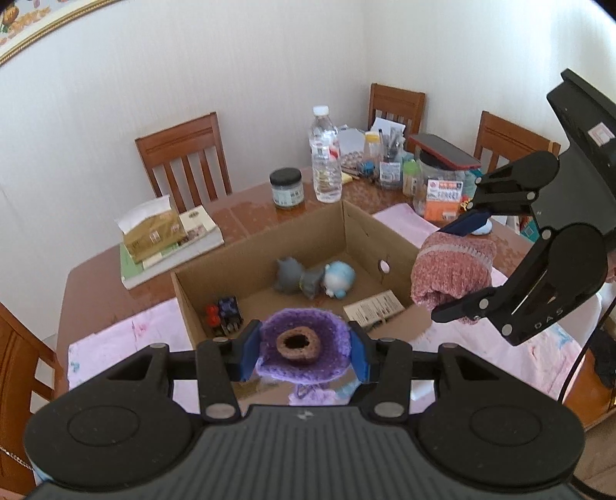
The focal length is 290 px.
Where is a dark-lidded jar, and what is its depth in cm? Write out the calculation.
Position in the image: (287, 188)
Edge pixels: (284, 167), (290, 208)
Size in pixels = sqrt((290 - 284)^2 + (208 - 167)^2) = 41 px
Physical size ≈ 9.4 cm
Distance from the camera = focal length * physical size / size in pixels = 290 * 9.4 / 41 = 66.5 cm
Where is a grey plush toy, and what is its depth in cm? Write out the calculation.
Position in the image: (293, 278)
Edge pixels: (277, 272), (321, 283)
Size in pixels = sqrt((321 - 277)^2 + (283 - 272)^2) = 45 px
Physical size ≈ 6.9 cm
Distance from the camera = focal length * physical size / size in pixels = 290 * 6.9 / 45 = 44.5 cm
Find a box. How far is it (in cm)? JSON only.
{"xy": [338, 231], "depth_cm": 47.7}
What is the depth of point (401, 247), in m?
0.371
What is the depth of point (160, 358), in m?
0.082
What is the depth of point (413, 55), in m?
1.072
